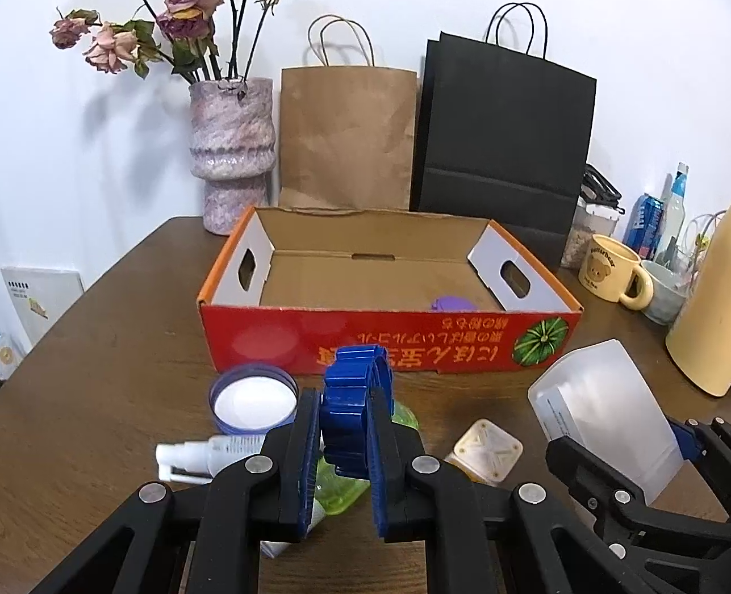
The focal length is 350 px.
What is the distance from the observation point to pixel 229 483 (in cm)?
6.2

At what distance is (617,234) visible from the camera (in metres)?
0.605

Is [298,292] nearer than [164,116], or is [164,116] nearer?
[298,292]

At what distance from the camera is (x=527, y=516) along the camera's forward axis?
0.055 metres

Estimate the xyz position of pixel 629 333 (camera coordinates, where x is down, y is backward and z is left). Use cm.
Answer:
(4.7, -38.1, -36.6)

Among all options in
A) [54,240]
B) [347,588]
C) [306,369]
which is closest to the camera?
[347,588]

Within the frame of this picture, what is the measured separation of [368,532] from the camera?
0.561 feet

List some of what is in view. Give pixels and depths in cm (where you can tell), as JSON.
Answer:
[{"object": "ridged blue cap", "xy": [356, 409], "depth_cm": 10.6}, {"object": "cardboard box", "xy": [389, 338]}]

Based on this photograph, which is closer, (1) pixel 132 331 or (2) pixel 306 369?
(2) pixel 306 369

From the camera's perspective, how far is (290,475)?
0.228 ft

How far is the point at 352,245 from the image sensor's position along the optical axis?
45.8 centimetres

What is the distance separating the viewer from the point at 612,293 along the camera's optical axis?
443 mm

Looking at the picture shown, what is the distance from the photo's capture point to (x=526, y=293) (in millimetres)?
359

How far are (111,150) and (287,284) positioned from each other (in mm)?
505

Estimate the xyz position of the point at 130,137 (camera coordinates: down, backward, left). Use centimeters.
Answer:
(-30.7, -49.9, 43.4)

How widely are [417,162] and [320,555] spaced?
0.474m

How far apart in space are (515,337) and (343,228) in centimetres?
25.9

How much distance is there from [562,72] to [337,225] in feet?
1.304
